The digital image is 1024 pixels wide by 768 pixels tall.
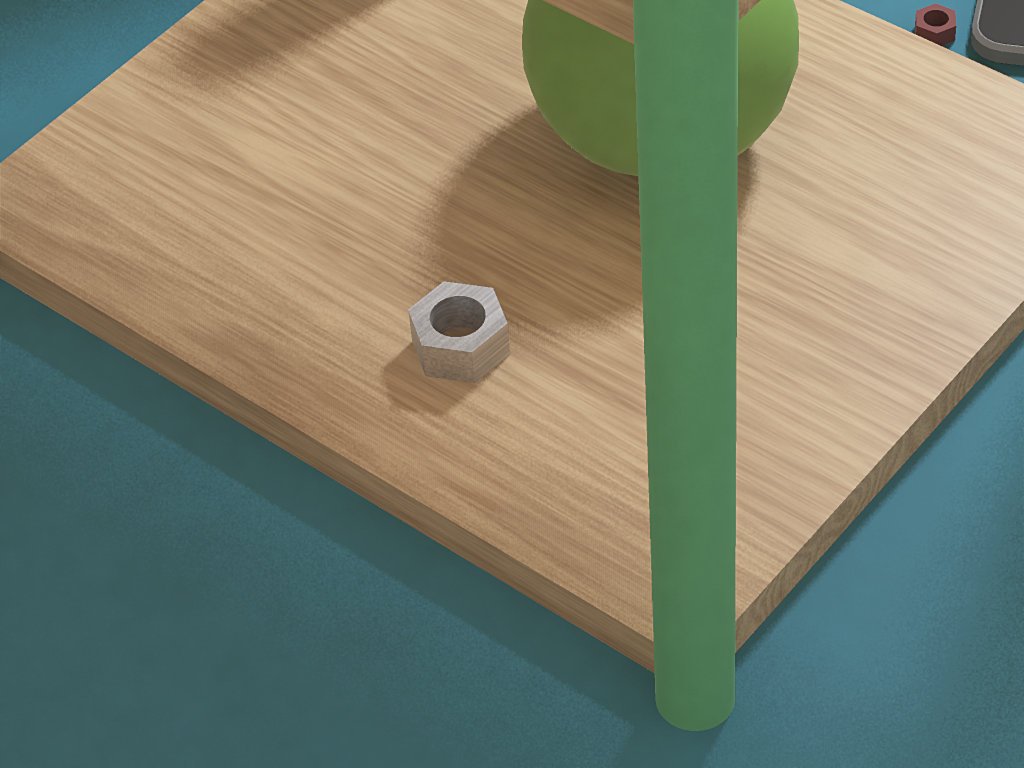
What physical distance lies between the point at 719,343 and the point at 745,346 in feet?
0.599

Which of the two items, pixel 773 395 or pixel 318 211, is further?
pixel 318 211

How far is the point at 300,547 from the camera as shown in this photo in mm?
785

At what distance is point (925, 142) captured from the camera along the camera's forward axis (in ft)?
2.814

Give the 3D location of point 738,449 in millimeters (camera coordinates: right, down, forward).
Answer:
(64, 18, 781)

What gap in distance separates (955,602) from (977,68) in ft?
0.660

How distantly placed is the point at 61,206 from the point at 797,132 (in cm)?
23.0

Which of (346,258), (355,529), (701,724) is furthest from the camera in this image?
(346,258)

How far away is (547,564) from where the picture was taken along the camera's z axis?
0.757 metres

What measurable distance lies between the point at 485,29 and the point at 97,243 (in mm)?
149

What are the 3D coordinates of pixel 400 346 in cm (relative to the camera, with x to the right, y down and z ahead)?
(-3.3, -1.1, 81.4)

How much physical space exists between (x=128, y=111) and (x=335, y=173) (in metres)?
0.075

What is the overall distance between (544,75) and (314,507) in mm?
145

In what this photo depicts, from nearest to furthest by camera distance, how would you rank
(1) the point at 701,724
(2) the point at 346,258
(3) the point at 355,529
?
(1) the point at 701,724 → (3) the point at 355,529 → (2) the point at 346,258

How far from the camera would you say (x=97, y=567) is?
784 millimetres

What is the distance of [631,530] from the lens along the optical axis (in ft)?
2.505

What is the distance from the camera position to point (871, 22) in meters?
0.896

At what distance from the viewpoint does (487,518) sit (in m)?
0.769

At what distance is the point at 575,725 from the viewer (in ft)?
2.426

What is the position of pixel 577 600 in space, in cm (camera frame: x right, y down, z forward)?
(1.8, 5.9, 75.1)

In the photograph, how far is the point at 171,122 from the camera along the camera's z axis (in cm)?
88.3

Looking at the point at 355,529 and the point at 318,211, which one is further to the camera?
the point at 318,211
